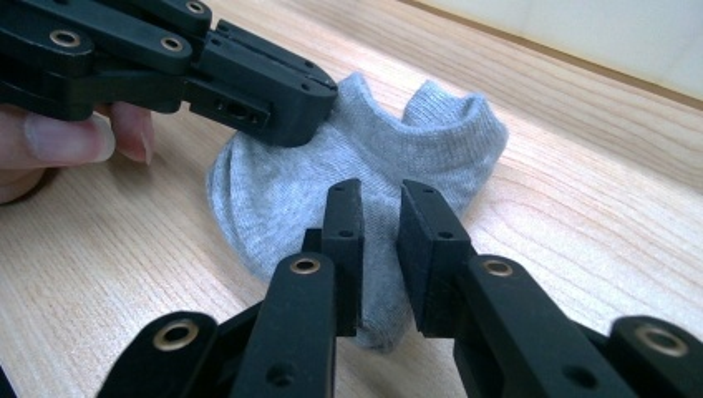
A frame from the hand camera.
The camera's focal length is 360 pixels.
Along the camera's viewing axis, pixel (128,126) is 119 millimetres out.
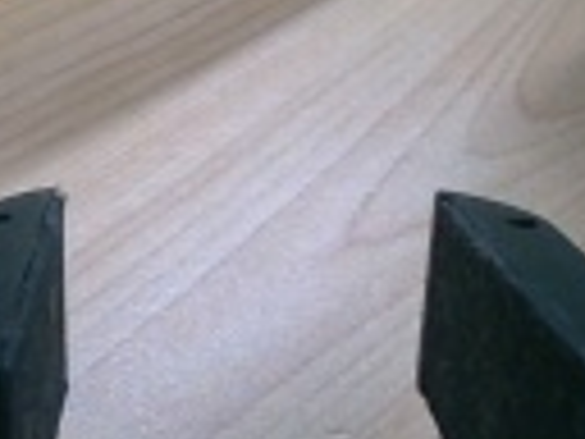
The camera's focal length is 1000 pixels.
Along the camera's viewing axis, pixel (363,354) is 148 millimetres out.
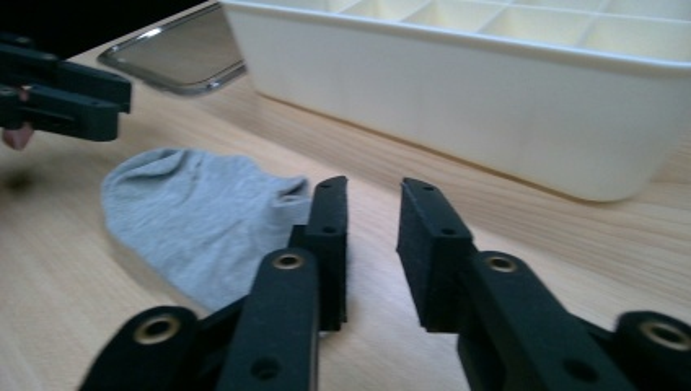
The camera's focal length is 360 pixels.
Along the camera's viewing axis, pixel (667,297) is 142 millimetres out.
